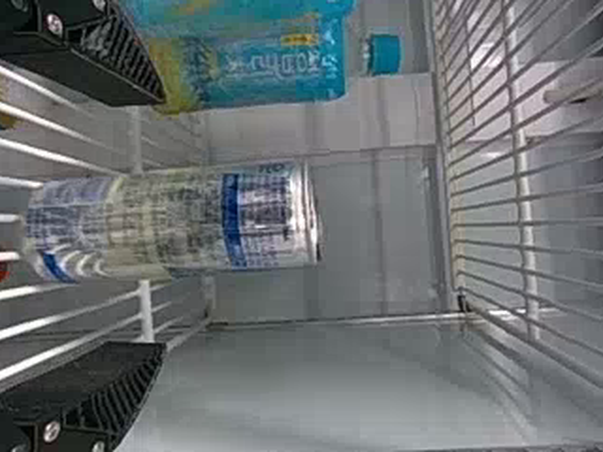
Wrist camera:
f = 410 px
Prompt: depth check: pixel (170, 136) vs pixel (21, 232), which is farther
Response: pixel (170, 136)

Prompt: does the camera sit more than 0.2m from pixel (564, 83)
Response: yes

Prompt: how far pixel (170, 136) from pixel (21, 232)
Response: ~0.22m

